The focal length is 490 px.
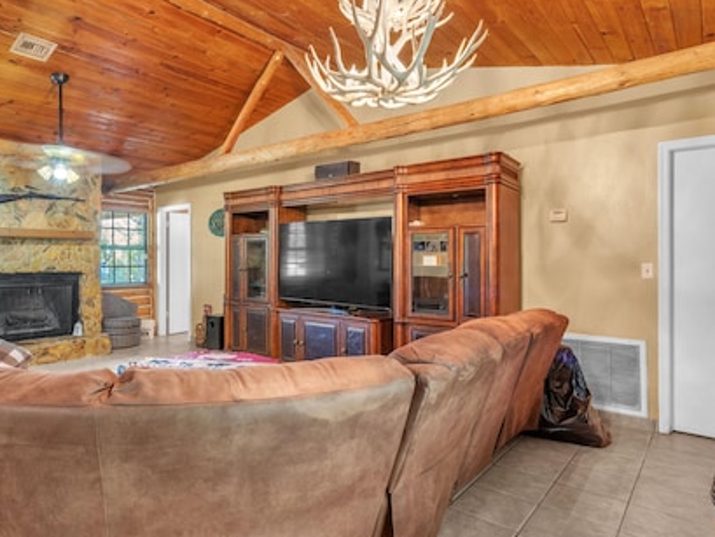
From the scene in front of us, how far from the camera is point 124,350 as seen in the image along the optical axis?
6309mm

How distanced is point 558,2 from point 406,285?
2361 millimetres

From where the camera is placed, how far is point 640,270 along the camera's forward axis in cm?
395

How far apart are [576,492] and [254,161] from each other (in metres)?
4.17

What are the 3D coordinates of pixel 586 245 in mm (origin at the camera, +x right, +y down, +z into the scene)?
(1763, -180, 4150)

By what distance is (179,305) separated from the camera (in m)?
7.77

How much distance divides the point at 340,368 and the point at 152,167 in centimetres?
645

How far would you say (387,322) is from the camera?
15.6 feet

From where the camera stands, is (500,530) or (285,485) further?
(500,530)

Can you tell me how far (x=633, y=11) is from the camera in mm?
3018

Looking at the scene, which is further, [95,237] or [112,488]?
[95,237]

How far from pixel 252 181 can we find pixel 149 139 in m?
1.43

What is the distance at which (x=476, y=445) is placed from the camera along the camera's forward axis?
2.44 m

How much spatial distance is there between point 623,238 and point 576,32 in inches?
61.0

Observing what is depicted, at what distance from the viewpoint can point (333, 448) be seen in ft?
4.34

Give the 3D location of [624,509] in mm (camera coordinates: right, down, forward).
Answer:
(1274, 1173, 2598)

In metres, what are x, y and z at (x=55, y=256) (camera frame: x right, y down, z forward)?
(-3.75, -0.15, 5.67)

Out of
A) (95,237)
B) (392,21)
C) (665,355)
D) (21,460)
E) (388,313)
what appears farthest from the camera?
(95,237)

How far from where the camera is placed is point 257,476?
4.05 feet

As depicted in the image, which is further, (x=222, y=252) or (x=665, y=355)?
(x=222, y=252)

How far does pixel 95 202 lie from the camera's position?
607 cm

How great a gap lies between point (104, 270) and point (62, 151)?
3.67 metres

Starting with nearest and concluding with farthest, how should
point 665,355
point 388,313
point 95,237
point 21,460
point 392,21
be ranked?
point 21,460
point 392,21
point 665,355
point 388,313
point 95,237
